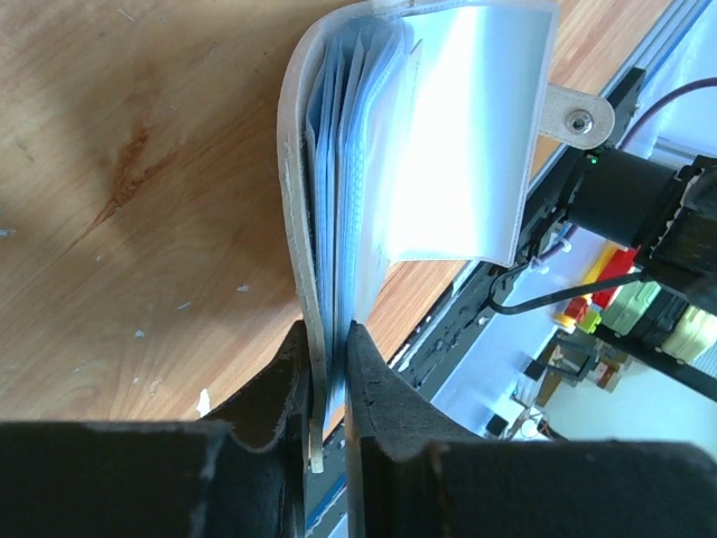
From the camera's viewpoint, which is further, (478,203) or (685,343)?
(685,343)

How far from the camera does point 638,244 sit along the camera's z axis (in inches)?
13.85

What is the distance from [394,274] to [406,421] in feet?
0.515

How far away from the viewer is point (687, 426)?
3.860m

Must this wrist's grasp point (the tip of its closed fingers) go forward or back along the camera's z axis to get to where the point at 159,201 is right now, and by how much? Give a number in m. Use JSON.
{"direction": "back", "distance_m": 0.038}

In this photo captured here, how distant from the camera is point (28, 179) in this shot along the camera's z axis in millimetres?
86

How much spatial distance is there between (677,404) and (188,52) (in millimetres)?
4747

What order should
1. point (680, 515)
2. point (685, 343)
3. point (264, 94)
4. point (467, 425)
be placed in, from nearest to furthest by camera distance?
point (680, 515)
point (264, 94)
point (467, 425)
point (685, 343)

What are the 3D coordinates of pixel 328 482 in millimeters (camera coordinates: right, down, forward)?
(-19, 137, 307)

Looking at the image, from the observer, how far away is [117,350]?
0.122 metres

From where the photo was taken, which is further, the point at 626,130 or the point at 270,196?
the point at 626,130

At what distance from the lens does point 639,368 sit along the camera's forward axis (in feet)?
13.506

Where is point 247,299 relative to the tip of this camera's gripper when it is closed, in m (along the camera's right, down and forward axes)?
(-0.027, -0.009, 0.005)

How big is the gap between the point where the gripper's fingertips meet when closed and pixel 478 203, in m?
0.072

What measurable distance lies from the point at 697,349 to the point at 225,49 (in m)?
4.405

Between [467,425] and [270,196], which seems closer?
[270,196]

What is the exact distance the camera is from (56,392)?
0.113 metres

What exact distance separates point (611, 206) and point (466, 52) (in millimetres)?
253

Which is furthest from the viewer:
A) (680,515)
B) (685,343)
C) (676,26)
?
(685,343)

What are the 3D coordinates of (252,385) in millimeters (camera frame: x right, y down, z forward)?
(-21, 23, 93)

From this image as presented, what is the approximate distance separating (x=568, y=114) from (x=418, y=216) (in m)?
0.064

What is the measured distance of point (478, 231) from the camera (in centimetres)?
18.2

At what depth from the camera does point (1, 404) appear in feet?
0.338

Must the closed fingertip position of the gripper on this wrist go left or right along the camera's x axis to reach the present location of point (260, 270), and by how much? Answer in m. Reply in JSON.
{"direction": "left", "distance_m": 0.022}

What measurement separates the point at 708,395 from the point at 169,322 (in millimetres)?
4738

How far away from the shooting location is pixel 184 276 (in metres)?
0.128

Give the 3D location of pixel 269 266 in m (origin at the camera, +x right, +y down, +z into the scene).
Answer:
(-0.029, -0.001, 0.155)
